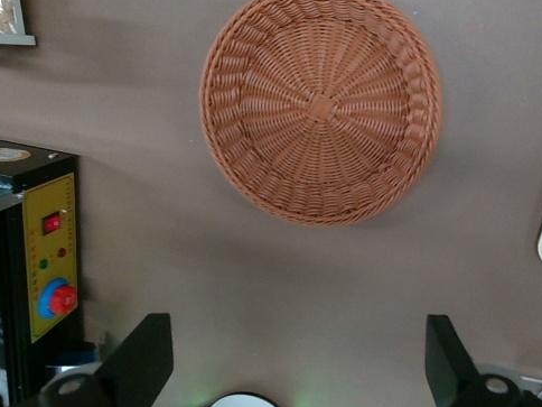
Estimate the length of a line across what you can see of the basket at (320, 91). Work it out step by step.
True size ≈ 28.7 cm
Edges: (201, 102), (440, 102)
Apparent size = 440 - 201 = 239 px
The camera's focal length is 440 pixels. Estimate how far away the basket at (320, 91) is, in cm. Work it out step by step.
Distance = focal length × true size / apparent size = 440 × 28.7 / 239 = 52.8 cm
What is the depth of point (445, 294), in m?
0.629
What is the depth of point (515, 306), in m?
0.621
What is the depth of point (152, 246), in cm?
66.6
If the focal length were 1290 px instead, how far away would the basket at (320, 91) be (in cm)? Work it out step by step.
Distance = focal length × true size / apparent size = 1290 × 28.7 / 239 = 154.9 cm
